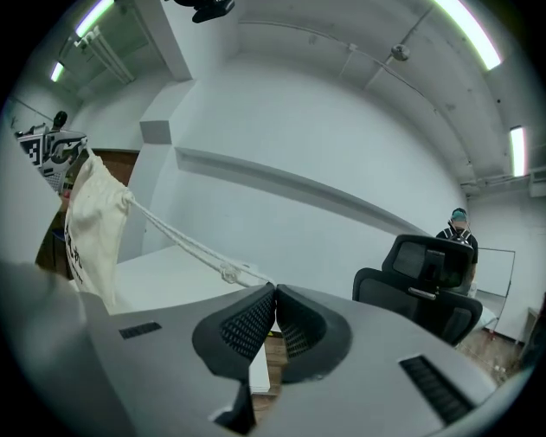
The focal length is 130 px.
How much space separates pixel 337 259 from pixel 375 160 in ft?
3.44

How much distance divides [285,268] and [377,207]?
1.02 m

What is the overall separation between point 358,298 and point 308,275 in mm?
677

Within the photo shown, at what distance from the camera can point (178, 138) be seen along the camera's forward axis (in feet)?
2.99

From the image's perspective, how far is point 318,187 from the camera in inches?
42.27

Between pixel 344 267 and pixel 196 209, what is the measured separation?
1.47 m

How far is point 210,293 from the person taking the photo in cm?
44.7

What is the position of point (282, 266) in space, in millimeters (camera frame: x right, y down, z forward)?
(81, 410, 1090)

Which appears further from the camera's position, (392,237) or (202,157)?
(392,237)

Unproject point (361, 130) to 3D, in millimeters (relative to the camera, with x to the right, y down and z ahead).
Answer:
(907, -918, 1052)

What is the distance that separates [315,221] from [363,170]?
666 mm

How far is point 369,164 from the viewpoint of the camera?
1.03 meters

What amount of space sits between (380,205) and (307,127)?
977 millimetres

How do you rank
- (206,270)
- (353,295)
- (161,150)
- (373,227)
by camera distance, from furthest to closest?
(373,227), (161,150), (206,270), (353,295)

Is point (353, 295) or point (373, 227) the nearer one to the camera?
point (353, 295)

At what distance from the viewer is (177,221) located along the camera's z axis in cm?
104.7

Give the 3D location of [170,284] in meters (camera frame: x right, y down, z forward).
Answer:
(-0.393, 0.249, 0.395)

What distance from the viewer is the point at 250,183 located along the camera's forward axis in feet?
3.62

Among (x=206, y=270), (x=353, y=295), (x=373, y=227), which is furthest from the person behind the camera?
(x=373, y=227)

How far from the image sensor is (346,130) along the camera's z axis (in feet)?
3.40

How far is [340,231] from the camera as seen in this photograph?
1.14 m

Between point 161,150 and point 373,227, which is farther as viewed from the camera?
point 373,227

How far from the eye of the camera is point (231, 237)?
1073 millimetres
